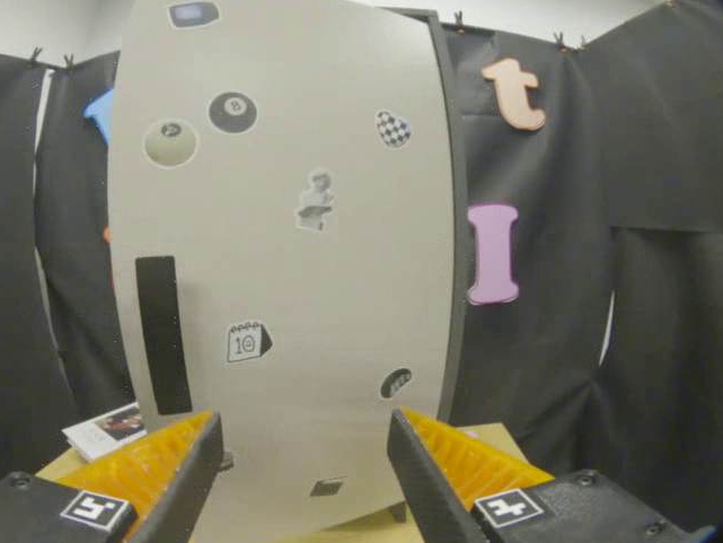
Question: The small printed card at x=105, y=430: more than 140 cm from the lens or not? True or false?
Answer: false

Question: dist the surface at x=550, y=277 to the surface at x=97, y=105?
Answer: Approximately 155.7 cm.

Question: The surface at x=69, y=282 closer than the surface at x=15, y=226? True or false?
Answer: false

